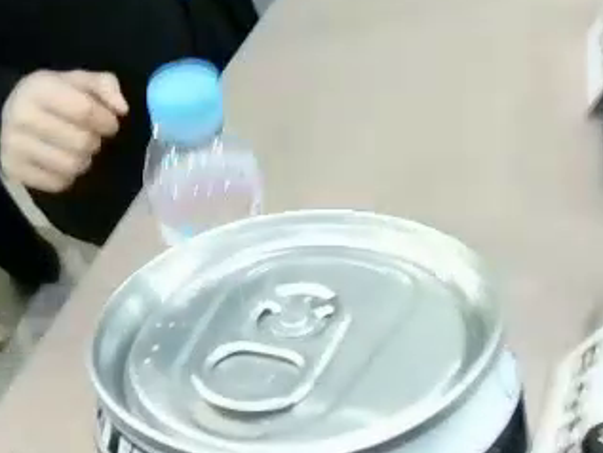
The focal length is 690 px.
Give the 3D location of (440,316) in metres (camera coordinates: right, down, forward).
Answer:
(0.020, 0.013, 0.099)

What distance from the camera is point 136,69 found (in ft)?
1.98

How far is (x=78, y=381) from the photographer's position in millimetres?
386

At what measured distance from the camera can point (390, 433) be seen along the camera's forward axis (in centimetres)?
8.1

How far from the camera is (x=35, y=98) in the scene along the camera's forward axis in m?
0.45

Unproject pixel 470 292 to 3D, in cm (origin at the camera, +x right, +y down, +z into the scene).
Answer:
(2.6, 1.0, 10.2)

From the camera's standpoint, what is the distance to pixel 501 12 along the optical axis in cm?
61.8

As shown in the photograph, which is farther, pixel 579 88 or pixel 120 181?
pixel 120 181

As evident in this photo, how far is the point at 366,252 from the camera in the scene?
11.4 cm

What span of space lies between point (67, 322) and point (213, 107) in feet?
0.67

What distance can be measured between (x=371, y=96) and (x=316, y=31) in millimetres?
108

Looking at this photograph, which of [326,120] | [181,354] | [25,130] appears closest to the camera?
[181,354]

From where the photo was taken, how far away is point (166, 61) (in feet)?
2.03

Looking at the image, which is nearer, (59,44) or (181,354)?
(181,354)

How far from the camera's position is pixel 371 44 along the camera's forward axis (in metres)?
0.59

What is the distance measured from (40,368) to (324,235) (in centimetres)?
32.9

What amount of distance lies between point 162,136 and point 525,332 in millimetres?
241

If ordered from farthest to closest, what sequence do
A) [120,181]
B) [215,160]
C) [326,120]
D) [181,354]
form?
[120,181], [326,120], [215,160], [181,354]

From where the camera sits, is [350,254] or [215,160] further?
[215,160]

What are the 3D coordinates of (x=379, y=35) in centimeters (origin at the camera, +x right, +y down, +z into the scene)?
(7.3, -17.0, 60.2)

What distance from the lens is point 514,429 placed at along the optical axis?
3.68 inches

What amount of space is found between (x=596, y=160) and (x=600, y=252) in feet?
0.29

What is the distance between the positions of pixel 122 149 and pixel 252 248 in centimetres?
55.7
